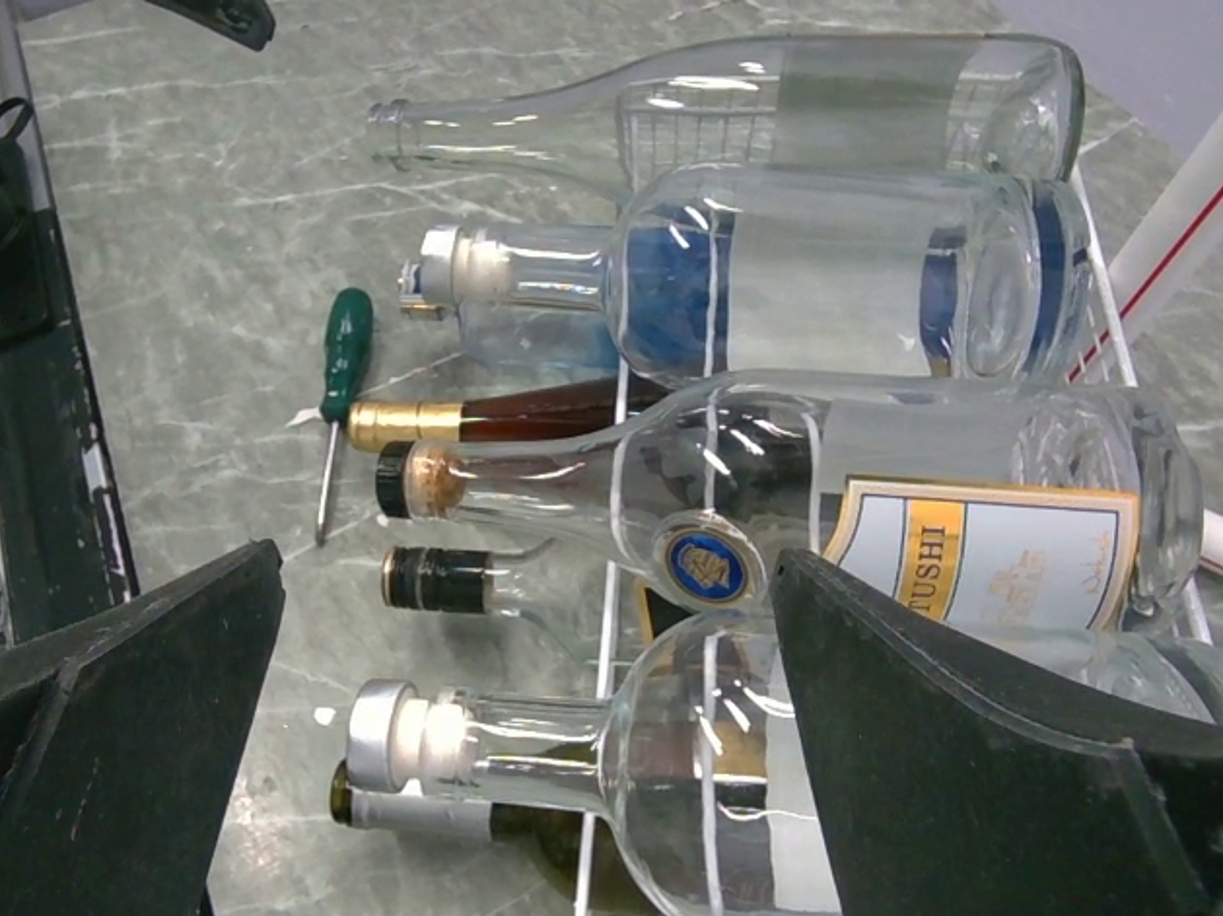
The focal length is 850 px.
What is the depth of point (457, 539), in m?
0.455
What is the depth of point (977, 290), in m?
0.318
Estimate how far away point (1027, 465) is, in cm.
26.2
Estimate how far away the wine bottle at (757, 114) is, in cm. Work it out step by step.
Physical size: about 30.0 cm
Opposite edges: (367, 134), (1084, 99)
Apparent size = sqrt((1084 - 367)^2 + (134 - 99)^2) = 718 px
Depth = focal length * physical size / apparent size = 850 * 30.0 / 718 = 35.5 cm
